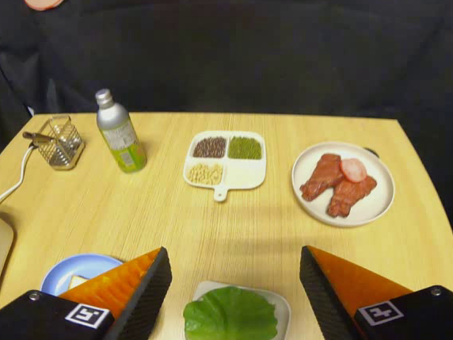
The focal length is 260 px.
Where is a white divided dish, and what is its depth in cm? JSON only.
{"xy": [252, 174], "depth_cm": 48.6}
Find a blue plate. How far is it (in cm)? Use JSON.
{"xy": [76, 270], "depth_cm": 31.4}
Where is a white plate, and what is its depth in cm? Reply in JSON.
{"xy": [381, 200], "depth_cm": 40.9}
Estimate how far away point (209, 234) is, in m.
0.397
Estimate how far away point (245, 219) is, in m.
0.417
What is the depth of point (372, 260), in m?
0.333
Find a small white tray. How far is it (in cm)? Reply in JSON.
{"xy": [281, 315], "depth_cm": 27.9}
